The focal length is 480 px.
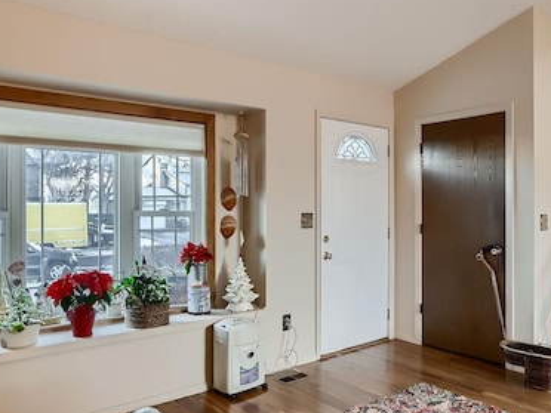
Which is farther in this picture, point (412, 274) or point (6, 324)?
point (412, 274)

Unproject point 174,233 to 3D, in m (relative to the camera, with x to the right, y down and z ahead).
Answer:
(-0.79, 0.21, 3.67)

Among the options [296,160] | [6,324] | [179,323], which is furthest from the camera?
[296,160]

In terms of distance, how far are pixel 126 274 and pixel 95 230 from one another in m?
0.39

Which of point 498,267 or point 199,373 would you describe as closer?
point 199,373

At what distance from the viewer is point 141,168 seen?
3500 millimetres

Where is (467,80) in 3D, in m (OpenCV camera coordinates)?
(1.61, -1.06, 4.13)

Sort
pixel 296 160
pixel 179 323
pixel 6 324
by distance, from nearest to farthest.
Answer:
pixel 6 324, pixel 179 323, pixel 296 160

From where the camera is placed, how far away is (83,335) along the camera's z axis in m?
2.86

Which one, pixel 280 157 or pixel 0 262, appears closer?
pixel 0 262

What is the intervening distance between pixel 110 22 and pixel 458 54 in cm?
286

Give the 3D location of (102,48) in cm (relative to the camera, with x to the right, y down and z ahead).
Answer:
(-104, -95, 289)

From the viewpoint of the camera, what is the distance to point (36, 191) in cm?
305

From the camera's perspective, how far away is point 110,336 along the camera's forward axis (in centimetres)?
291

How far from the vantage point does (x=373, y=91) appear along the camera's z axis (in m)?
4.51

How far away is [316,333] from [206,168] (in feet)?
5.43

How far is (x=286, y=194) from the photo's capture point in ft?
12.6

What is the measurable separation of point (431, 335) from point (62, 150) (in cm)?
345

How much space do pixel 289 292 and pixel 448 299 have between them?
58.3 inches

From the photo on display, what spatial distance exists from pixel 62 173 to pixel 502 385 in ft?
11.2

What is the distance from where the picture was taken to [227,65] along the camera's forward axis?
3.48 metres

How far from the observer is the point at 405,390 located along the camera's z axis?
3.35 m

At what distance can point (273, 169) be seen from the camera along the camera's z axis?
3.75 metres
